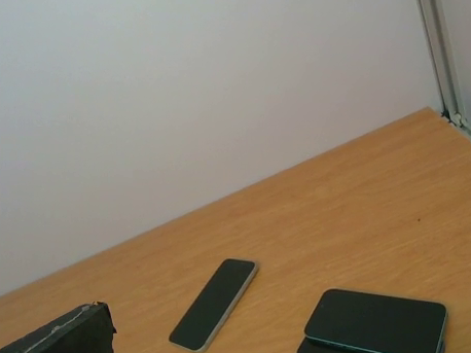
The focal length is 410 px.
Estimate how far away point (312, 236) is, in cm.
60.4
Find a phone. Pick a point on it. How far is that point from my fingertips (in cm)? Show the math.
Where the fingertips would meet: pixel (297, 325), depth ≈ 9.5 cm
Phone: pixel (213, 304), depth ≈ 56.0 cm
Forward = object depth - fingertip depth = 56.0 - 9.5 = 46.5 cm
Right of the fingertips ≈ -11.3 cm
Down from the fingertips ≈ 13.5 cm
Straight-line distance = √(forward² + right² + down²) = √(46.5² + (-11.3)² + 13.5²) = 49.7 cm
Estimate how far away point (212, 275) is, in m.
0.624
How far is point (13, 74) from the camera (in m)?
0.639
